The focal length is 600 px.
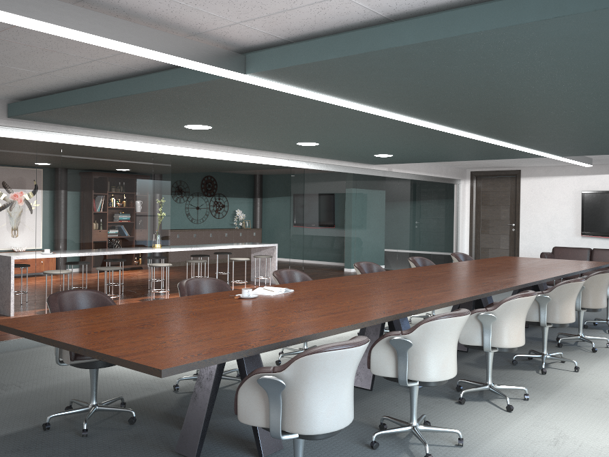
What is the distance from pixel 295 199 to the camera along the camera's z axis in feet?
27.4

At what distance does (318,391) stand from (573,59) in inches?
79.2

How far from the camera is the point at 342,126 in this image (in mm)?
5370

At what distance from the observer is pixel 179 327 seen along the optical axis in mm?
2920

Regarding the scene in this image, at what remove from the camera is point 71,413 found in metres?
3.55

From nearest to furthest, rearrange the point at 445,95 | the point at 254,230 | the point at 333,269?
the point at 445,95 < the point at 333,269 < the point at 254,230

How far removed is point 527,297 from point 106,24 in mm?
2931

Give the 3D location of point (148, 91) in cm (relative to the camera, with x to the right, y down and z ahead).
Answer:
(-102, -90, 396)

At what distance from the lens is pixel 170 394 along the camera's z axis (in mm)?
4190

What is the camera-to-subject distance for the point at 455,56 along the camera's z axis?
2.90 metres

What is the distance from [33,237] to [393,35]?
4.12 m

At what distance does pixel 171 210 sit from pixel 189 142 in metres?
7.43

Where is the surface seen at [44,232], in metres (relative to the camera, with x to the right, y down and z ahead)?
(-2.39, 0.03, 5.64)

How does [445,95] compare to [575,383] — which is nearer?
[445,95]

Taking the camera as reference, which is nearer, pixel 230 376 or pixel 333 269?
pixel 230 376

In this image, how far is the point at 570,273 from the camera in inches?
231

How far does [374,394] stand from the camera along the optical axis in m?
4.23

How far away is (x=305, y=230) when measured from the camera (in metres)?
8.54

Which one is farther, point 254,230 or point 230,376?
point 254,230

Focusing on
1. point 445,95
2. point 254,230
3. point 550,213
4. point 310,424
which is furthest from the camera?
point 254,230

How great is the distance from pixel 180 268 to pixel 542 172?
7.68 m

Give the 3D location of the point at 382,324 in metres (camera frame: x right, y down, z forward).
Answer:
(0.57, 0.70, 4.42)

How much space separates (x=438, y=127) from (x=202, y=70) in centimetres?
259
